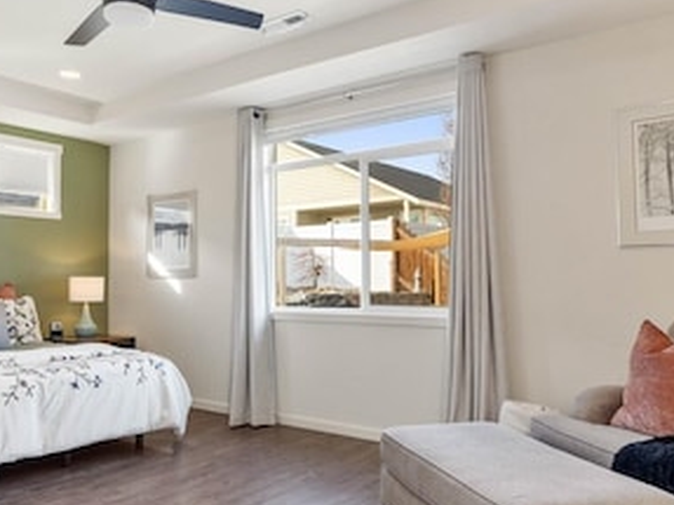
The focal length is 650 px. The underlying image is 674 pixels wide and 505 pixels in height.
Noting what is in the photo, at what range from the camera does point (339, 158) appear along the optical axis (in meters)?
4.92

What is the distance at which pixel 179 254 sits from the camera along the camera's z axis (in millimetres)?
5751

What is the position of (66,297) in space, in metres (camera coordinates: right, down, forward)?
(-2.53, 0.43, 5.92)

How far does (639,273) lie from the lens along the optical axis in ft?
11.5

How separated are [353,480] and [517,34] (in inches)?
104

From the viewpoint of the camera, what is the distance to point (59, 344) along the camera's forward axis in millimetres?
4968

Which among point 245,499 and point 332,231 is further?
point 332,231

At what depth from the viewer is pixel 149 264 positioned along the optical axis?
5989mm

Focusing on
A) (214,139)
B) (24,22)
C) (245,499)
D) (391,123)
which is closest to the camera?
(245,499)

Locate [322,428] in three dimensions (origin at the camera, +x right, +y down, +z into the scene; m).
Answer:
(-0.11, 1.33, 4.75)

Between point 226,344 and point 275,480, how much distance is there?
1.99 metres

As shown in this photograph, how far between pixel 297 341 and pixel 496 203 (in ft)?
6.16

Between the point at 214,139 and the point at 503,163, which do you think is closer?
the point at 503,163

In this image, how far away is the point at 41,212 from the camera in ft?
18.9

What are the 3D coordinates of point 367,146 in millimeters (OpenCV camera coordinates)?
(211, -748, 4806)

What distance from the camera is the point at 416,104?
4.47m

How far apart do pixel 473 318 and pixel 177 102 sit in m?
2.77

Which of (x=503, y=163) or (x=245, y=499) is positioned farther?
(x=503, y=163)

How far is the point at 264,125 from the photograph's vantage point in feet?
17.1

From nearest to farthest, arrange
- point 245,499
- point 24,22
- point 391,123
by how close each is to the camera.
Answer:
1. point 245,499
2. point 24,22
3. point 391,123

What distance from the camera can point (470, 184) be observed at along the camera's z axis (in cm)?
398

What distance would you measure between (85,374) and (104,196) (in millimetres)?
3066

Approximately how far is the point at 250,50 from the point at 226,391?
8.81 ft
